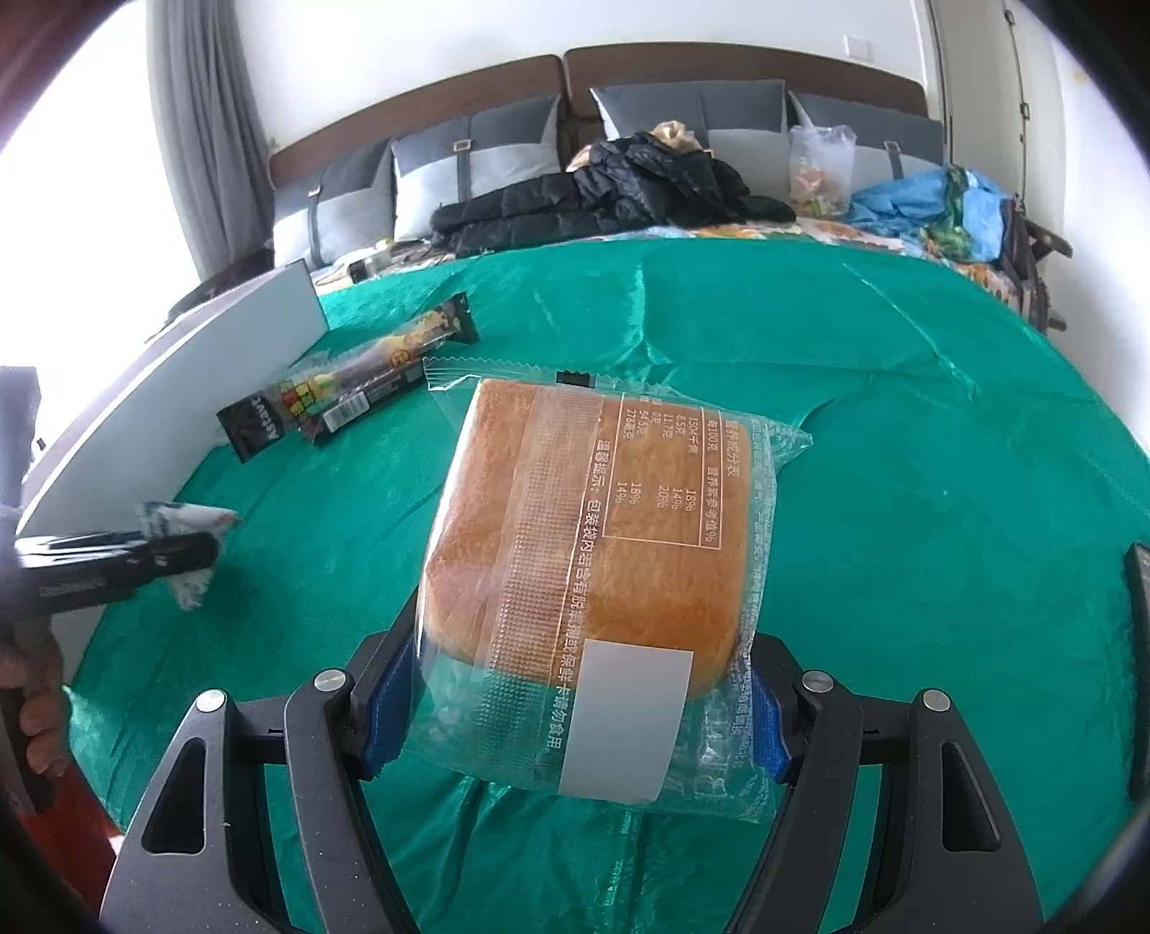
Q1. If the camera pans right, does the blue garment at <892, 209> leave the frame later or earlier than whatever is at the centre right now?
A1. later

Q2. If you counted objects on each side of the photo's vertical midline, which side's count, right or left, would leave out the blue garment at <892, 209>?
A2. left

